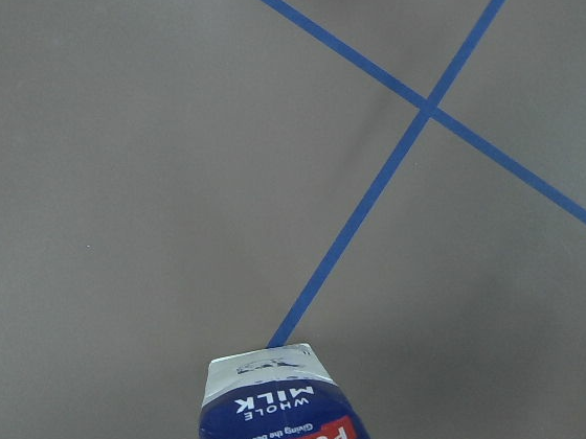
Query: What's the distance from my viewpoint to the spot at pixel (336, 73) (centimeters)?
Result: I'd estimate 37.7 centimeters.
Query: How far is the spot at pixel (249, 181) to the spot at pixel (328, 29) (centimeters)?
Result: Around 13.5 centimeters, point to point.
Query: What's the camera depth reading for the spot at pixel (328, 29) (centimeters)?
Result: It's about 37.9 centimeters away.
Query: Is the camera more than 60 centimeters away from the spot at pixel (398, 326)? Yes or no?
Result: No.
